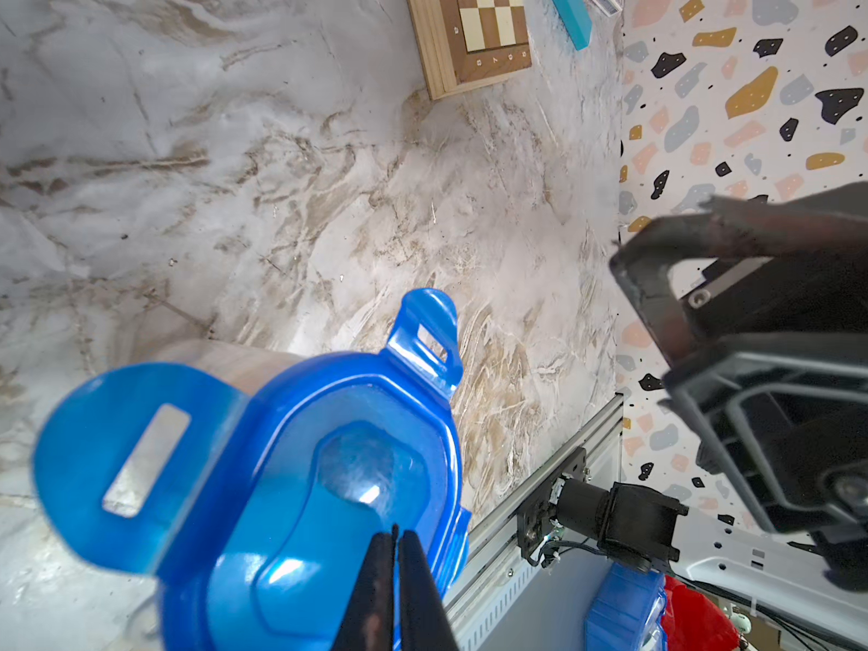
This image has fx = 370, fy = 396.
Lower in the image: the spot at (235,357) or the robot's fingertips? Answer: The robot's fingertips are lower in the image.
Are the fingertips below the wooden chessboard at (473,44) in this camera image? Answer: Yes.
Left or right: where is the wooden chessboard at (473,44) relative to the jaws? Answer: Right!
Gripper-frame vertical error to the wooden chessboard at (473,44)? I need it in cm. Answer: You'd move 15.2 centimetres up.
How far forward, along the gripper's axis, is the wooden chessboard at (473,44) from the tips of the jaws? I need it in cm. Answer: 28.9 centimetres in the pointing direction.
